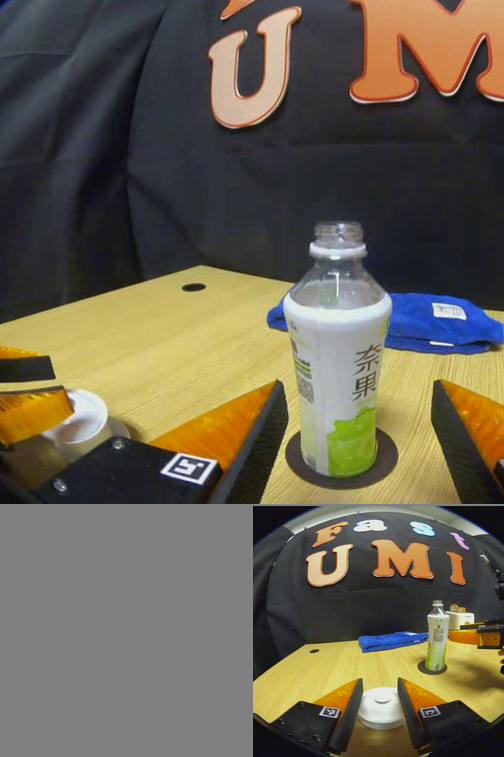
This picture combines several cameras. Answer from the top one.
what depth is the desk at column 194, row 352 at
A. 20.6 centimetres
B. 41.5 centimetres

B. 41.5 centimetres

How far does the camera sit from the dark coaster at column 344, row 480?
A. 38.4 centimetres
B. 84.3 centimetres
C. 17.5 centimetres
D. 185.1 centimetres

C. 17.5 centimetres

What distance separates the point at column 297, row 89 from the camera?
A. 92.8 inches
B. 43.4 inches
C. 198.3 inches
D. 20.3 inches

D. 20.3 inches

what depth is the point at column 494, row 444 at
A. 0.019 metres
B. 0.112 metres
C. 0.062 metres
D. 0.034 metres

C. 0.062 metres

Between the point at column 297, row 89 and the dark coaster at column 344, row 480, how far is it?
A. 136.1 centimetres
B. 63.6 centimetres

B. 63.6 centimetres

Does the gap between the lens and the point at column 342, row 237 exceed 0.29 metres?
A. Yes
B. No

B. No

